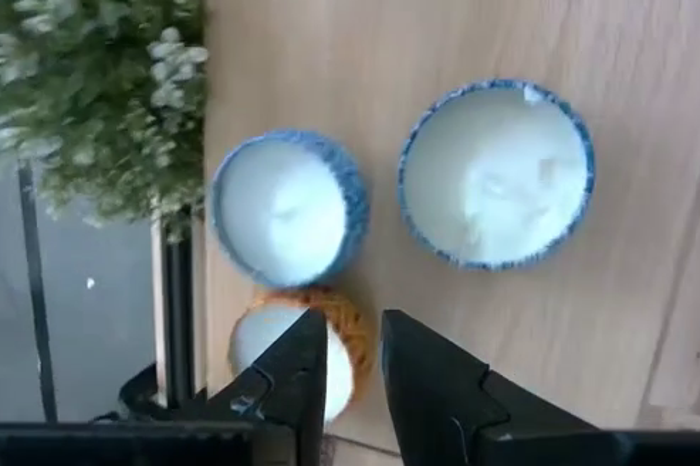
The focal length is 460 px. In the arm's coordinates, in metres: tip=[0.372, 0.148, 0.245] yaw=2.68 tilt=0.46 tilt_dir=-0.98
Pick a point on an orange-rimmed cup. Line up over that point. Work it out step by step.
Orange-rimmed cup: pixel (338, 316)
Going straight down, the gripper lands at: (424, 279)
Gap right in the picture ≈ -0.027 m
Gap up in the picture ≈ -0.011 m
Picture right, in the arm's axes = (cos(yaw), sin(yaw)) = (cos(2.68), sin(2.68)) = (-0.895, 0.445)
Picture up, in the arm's axes = (-sin(yaw), cos(yaw)) = (-0.445, -0.895)
Move = gap right × picture right + gap up × picture up = -0.027 × (-0.895, 0.445) + (-0.011) × (-0.445, -0.895) = (0.029, -0.002) m
Target = tip + move = (0.372, 0.148) + (0.029, -0.002) = (0.401, 0.146) m
Length of the move = √(0.029² + (-0.002)²) = 0.029 m
Lined up already (within 0.02 m)? 0.029 ≥ 0.02, so no
